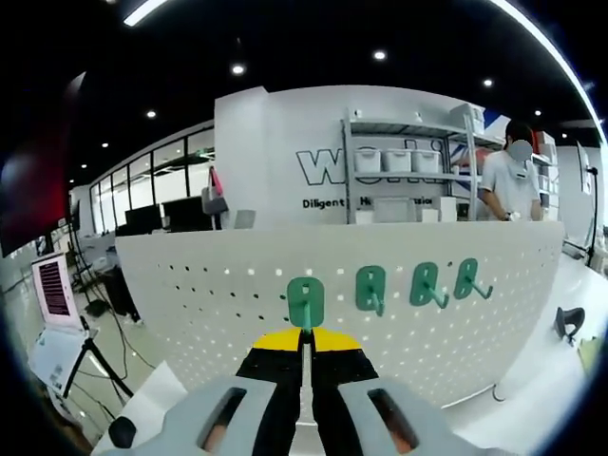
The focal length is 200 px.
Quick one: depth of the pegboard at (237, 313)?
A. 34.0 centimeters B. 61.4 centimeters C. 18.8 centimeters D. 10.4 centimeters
C.
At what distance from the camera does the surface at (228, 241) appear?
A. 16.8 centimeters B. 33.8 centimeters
A.
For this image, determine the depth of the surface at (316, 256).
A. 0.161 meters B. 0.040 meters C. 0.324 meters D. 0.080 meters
A.
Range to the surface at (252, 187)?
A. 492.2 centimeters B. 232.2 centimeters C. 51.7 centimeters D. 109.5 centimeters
B.
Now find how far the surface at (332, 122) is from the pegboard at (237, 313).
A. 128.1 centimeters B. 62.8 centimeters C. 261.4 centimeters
C.
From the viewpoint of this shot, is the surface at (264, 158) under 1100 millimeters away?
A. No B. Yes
A.
